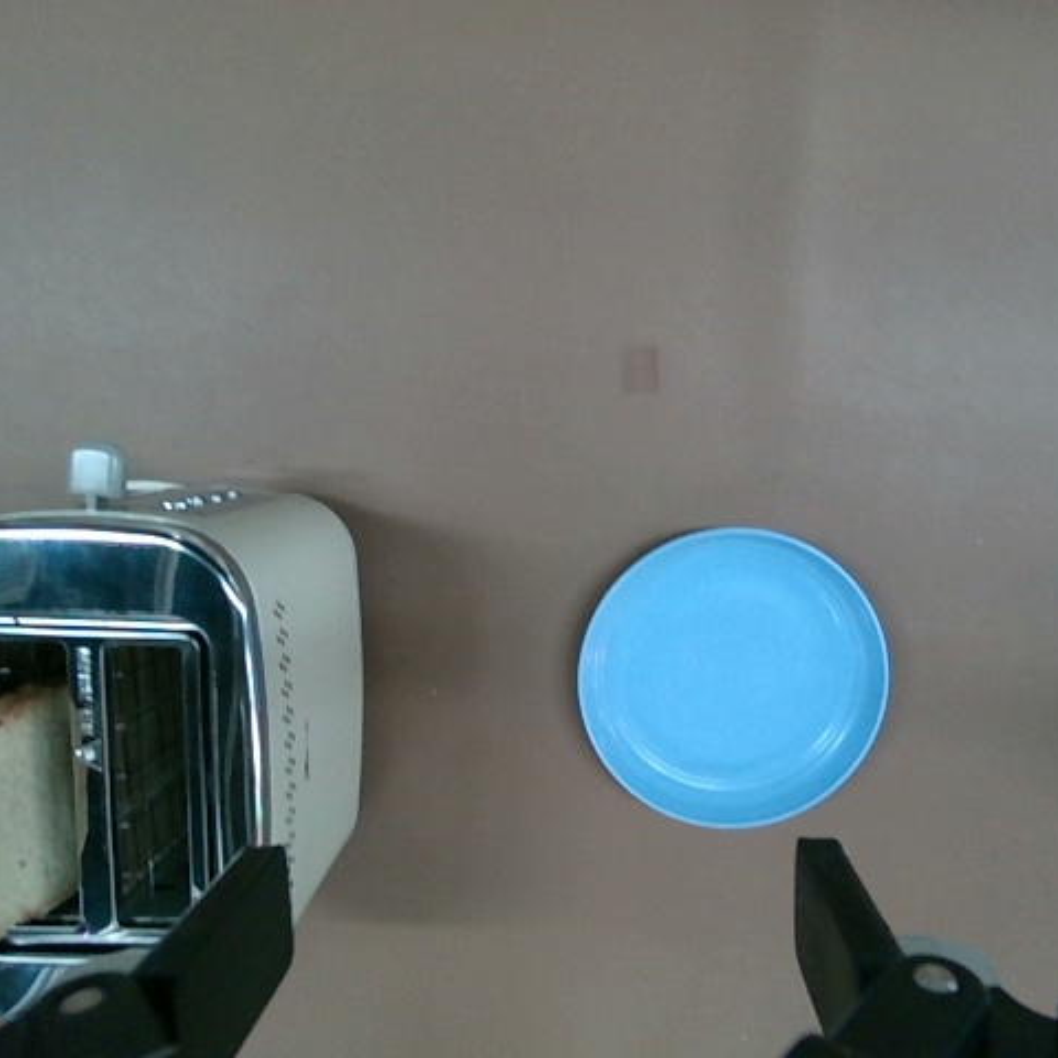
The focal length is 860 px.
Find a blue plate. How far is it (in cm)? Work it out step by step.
Position in the image: (735, 660)
Edge pixels: (625, 786), (842, 569)
Apparent size = sqrt((842 - 625)**2 + (786 - 569)**2) = 307 px
Real size ~ 19.9 cm
Distance = focal length * real size / apparent size = 860 * 19.9 / 307 = 55.7 cm
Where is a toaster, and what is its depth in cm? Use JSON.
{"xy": [190, 611], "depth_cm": 37.4}
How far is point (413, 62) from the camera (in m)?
0.515
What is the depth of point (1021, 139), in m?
0.523
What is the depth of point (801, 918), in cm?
14.4
